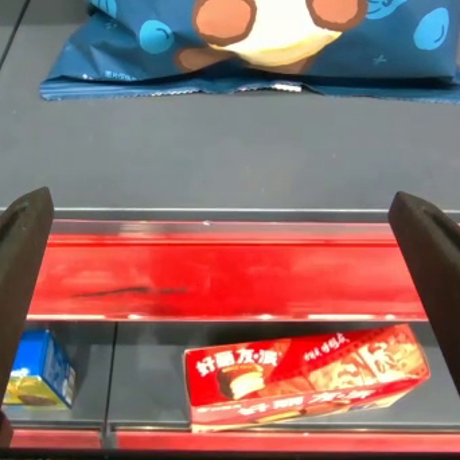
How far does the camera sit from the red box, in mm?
433

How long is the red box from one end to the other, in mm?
241

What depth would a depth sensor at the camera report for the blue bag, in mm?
178

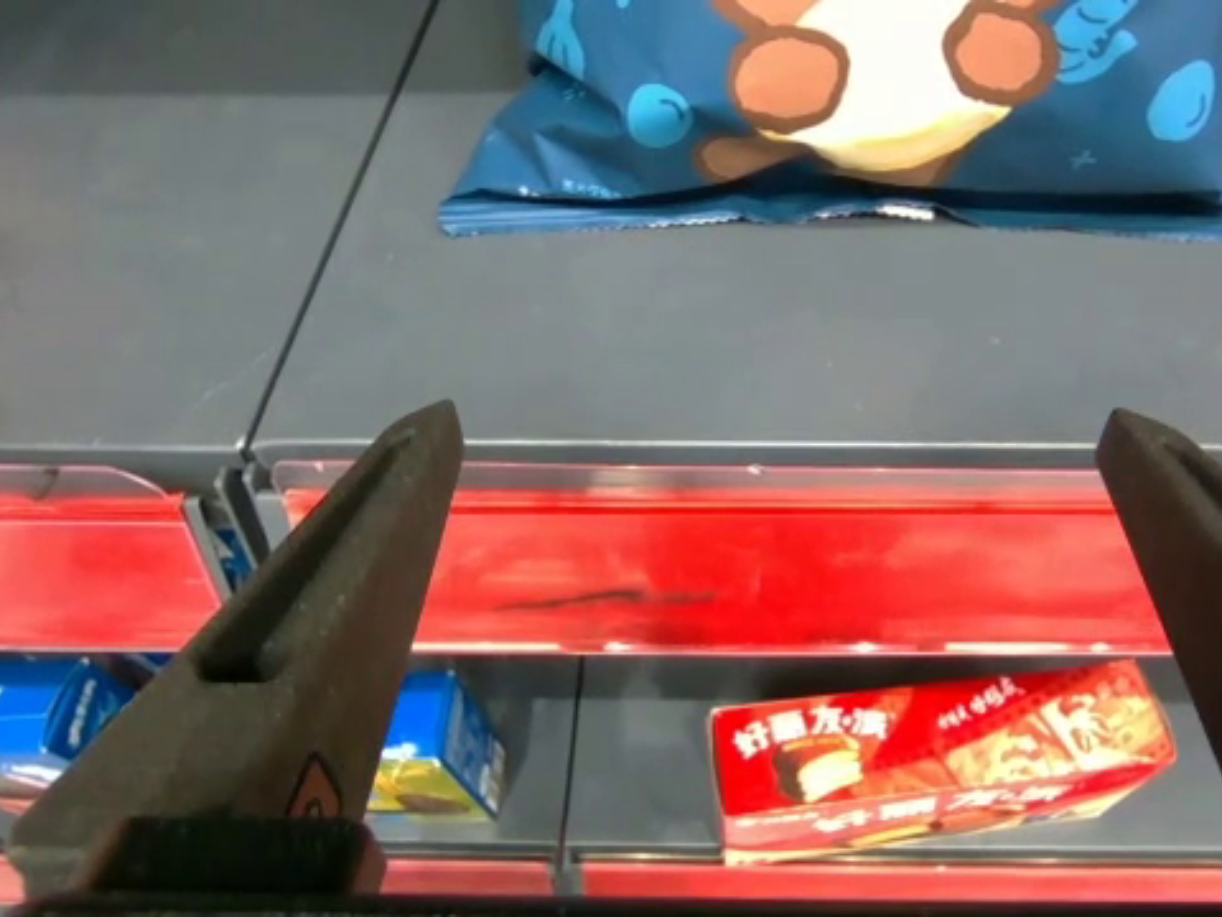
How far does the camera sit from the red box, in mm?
433

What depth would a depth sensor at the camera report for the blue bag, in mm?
178

